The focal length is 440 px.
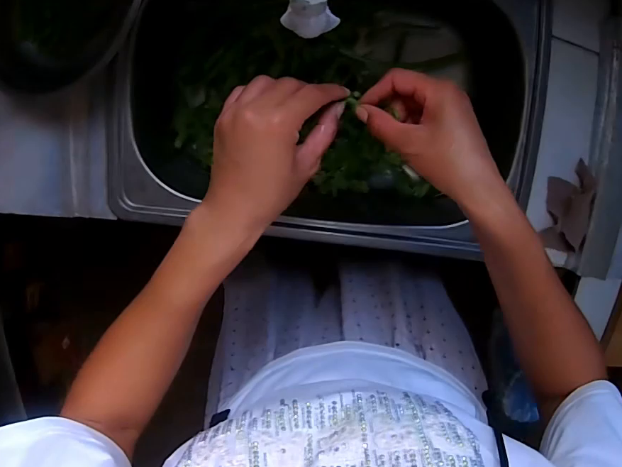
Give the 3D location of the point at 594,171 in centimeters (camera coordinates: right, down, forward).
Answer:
(38.4, -8.9, 49.6)

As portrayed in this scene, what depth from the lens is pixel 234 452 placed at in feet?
0.79

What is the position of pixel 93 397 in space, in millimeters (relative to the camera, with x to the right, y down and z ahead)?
(-171, 129, 298)

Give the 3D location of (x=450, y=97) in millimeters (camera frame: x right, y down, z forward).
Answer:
(100, -98, 292)

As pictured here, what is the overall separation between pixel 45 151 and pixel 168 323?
0.37 m

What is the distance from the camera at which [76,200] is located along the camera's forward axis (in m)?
0.53

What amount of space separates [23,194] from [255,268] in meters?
0.39

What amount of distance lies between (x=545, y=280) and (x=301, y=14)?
256 mm

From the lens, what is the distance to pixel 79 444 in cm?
24.6

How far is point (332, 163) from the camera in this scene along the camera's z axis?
1.943 ft

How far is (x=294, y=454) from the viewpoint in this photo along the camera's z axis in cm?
24.7

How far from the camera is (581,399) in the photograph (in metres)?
0.29

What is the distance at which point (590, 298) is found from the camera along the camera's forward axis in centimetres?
53.8

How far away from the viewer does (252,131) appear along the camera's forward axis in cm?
28.6

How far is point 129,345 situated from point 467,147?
28.6cm

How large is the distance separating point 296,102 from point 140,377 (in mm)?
237

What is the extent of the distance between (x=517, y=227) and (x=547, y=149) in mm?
273

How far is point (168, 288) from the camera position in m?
0.31
